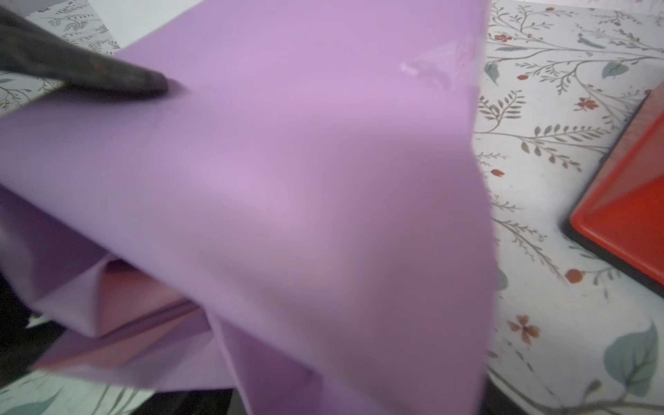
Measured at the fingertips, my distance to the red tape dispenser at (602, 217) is 131 millimeters.
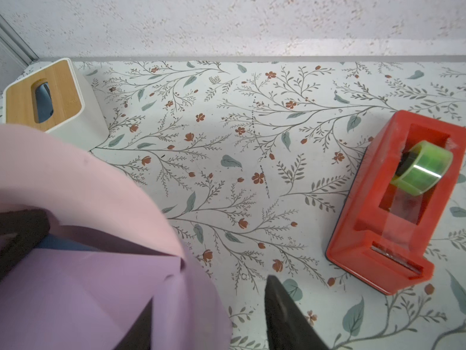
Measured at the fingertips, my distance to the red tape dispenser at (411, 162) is 189 millimeters.
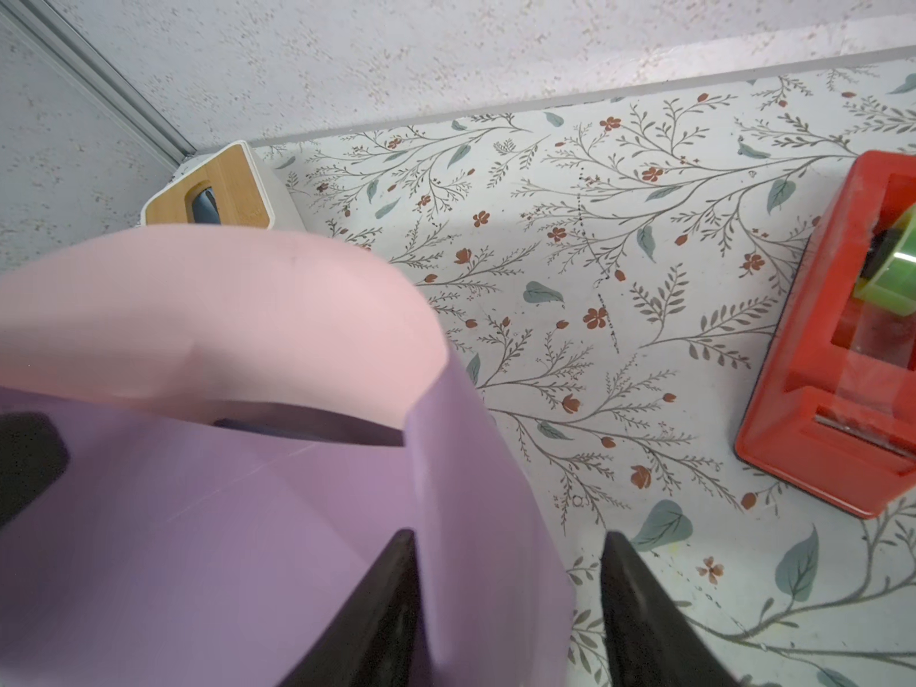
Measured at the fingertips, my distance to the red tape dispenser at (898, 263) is 192 millimeters.
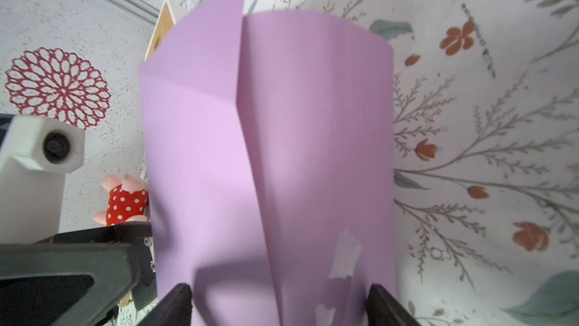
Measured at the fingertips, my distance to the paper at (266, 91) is 77 millimeters.
